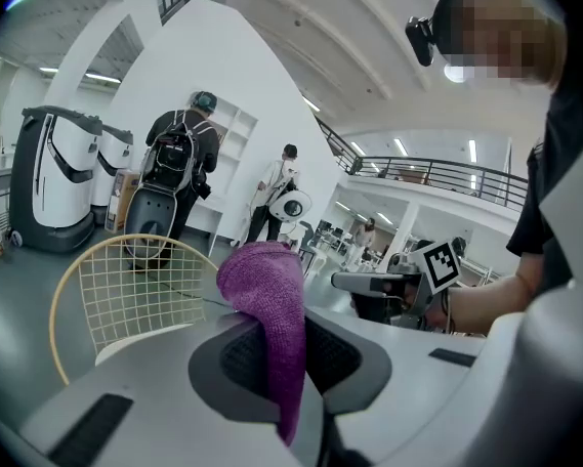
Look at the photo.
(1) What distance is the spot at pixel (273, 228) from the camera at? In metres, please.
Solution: 2.101 metres
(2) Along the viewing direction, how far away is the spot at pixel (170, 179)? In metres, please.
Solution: 0.871 metres
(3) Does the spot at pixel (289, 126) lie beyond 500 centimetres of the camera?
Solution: nope
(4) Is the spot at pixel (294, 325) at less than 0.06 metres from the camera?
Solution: nope
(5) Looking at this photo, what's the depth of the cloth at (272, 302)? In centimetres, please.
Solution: 8.8 centimetres
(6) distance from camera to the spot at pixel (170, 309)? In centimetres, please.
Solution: 88.4 centimetres
